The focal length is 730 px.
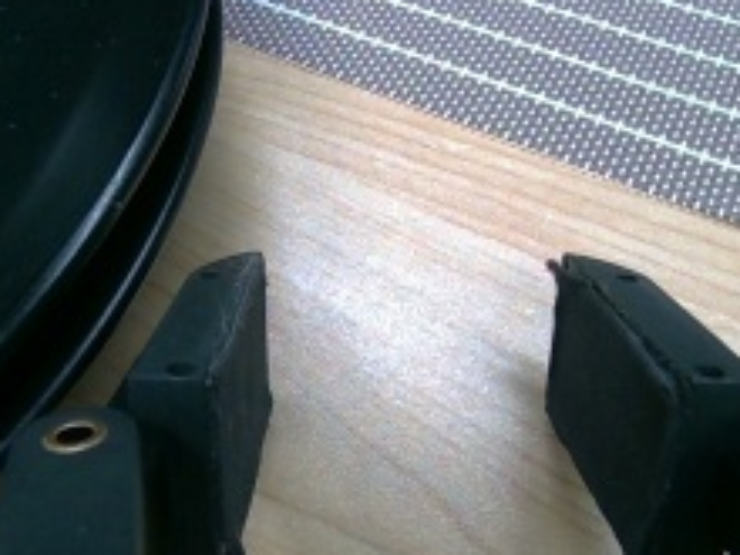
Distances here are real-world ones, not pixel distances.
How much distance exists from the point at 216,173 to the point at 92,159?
0.038 m

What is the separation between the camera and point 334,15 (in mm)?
155

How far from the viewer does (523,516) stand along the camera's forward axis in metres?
0.102

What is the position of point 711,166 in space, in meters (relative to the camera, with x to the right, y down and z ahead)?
(0.061, -0.020, 0.132)

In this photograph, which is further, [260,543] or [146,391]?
[260,543]

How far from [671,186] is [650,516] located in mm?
74

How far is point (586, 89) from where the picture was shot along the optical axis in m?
0.143

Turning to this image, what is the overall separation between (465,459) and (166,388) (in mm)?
54

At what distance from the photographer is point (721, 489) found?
70 millimetres

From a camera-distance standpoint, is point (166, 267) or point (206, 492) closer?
point (206, 492)

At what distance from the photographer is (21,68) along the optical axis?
0.123 meters

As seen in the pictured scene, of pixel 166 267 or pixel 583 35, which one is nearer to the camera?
pixel 166 267

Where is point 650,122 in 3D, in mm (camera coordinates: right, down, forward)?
(52, -29, 138)

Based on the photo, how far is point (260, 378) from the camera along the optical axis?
9.0 centimetres

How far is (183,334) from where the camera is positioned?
75 millimetres

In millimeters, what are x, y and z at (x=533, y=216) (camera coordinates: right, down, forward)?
(28, -10, 128)

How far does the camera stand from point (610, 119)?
0.138 m

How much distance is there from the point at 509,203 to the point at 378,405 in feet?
0.144

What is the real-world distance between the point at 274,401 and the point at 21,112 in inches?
2.48

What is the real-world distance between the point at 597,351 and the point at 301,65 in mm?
91

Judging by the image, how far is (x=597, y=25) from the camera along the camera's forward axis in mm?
152

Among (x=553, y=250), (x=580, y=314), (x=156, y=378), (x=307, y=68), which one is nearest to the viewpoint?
(x=156, y=378)

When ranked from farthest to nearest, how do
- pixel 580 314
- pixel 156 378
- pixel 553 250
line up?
pixel 553 250, pixel 580 314, pixel 156 378
